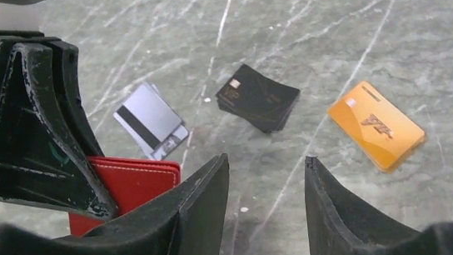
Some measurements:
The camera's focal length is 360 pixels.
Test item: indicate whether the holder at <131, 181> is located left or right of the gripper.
That's left.
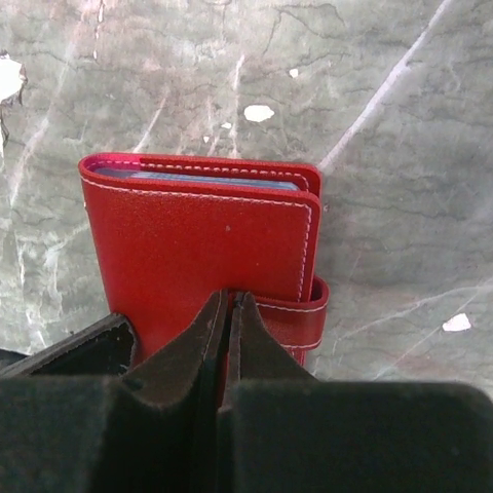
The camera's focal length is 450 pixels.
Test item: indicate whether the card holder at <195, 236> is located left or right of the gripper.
That's left.
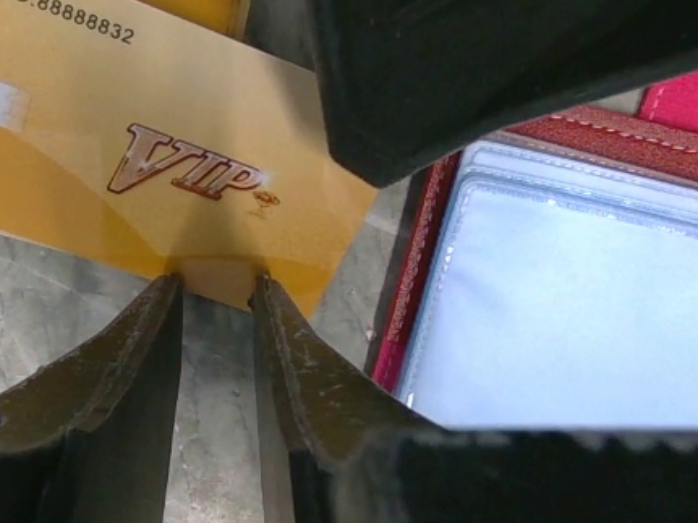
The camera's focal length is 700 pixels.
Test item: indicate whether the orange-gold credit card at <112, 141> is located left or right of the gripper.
That's left.
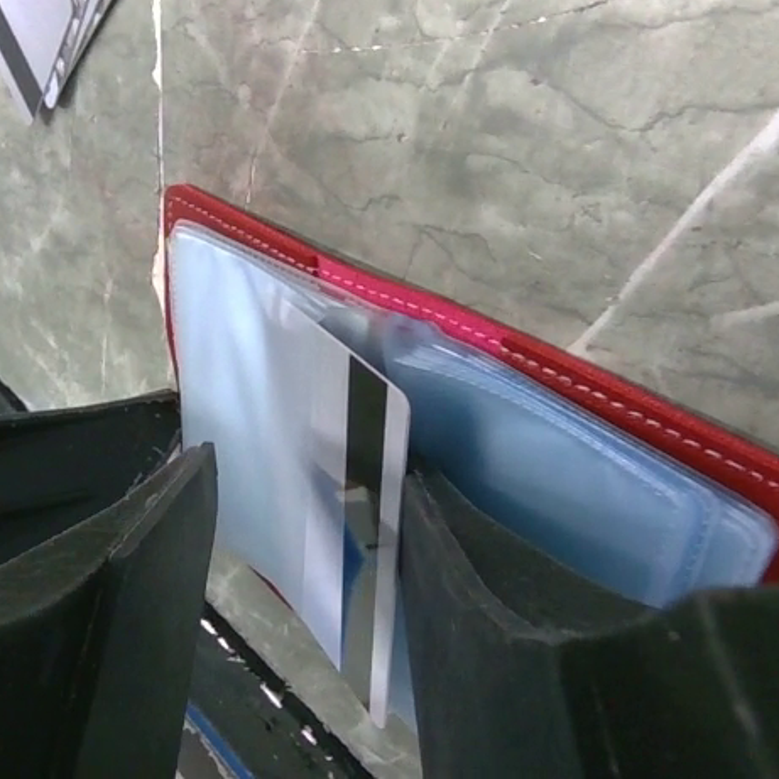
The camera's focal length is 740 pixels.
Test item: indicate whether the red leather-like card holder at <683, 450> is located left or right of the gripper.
That's right.
